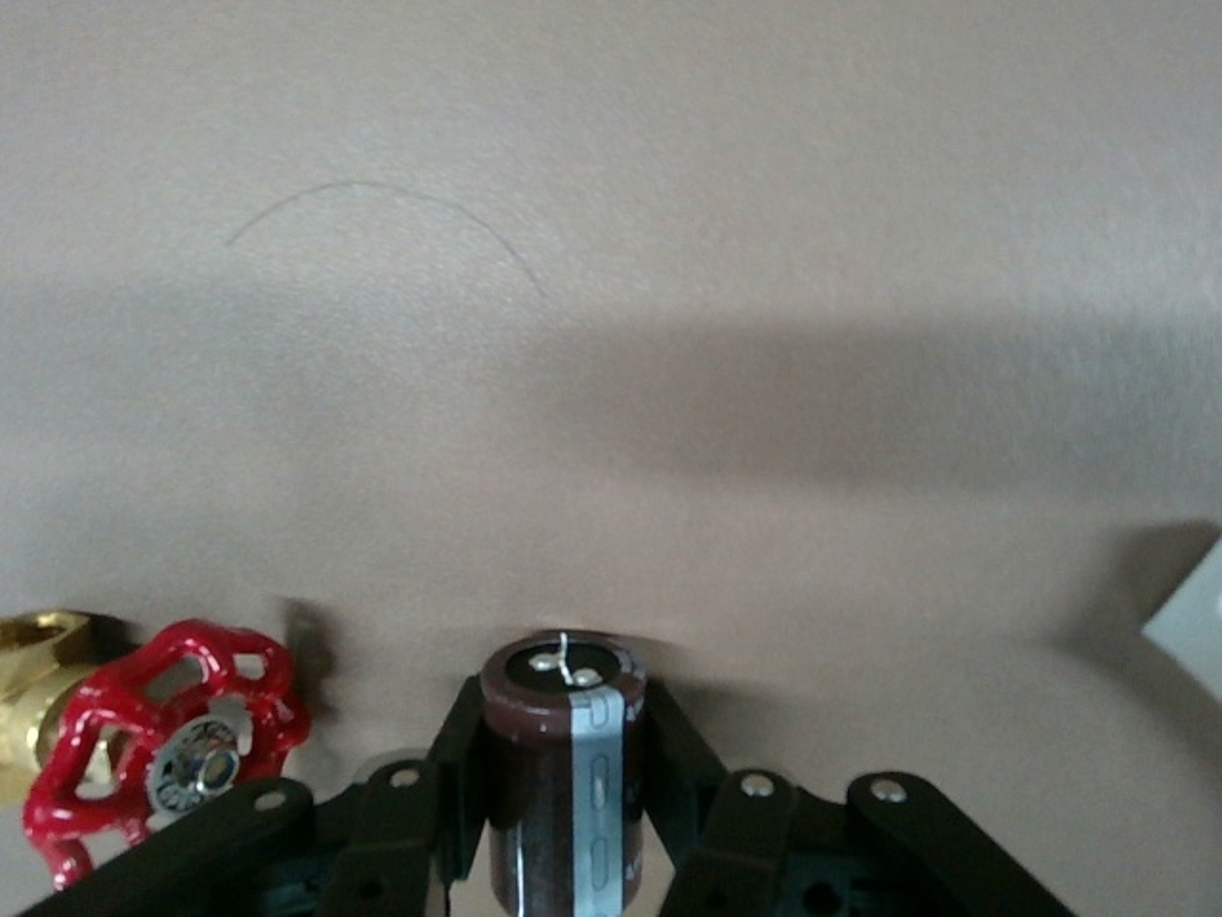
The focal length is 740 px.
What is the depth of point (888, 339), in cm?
13.4
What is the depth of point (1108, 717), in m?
0.14
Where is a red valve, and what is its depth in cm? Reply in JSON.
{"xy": [165, 738], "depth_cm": 12.6}
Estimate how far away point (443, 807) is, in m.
0.12
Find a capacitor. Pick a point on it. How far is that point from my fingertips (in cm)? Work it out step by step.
Where the fingertips would meet: pixel (570, 746), depth ≈ 16.4 cm
Capacitor: pixel (566, 767), depth ≈ 12.9 cm
Ahead = object depth - fingertip depth = 12.9 - 16.4 = -3.5 cm
Right of the fingertips ≈ 0.1 cm
Down from the fingertips ≈ -1.0 cm
Distance = sqrt(ahead^2 + right^2 + down^2) = sqrt((-3.5)^2 + 0.1^2 + (-1.0)^2) = 3.6 cm
